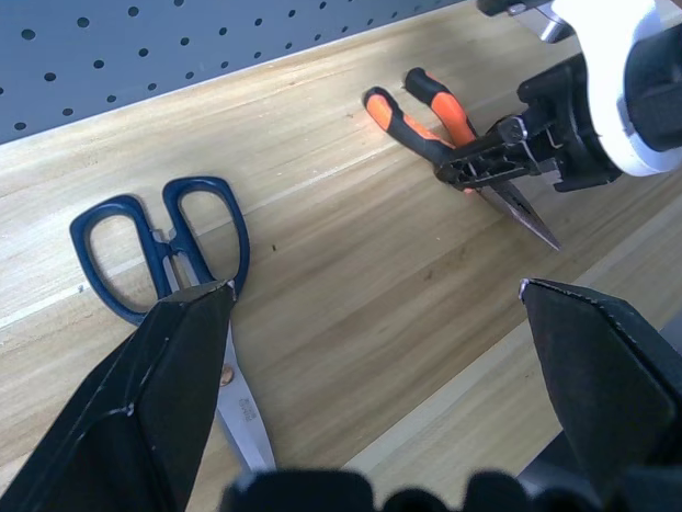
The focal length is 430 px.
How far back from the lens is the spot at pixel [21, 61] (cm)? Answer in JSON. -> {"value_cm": 20.9}
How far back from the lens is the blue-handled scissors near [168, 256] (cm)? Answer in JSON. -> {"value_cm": 22.2}
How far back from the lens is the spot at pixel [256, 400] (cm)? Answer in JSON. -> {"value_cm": 22.3}
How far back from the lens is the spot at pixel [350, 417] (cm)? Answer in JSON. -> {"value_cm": 23.0}
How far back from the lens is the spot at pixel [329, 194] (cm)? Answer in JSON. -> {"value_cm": 28.1}
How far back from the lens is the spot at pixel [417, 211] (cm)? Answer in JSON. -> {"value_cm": 29.0}
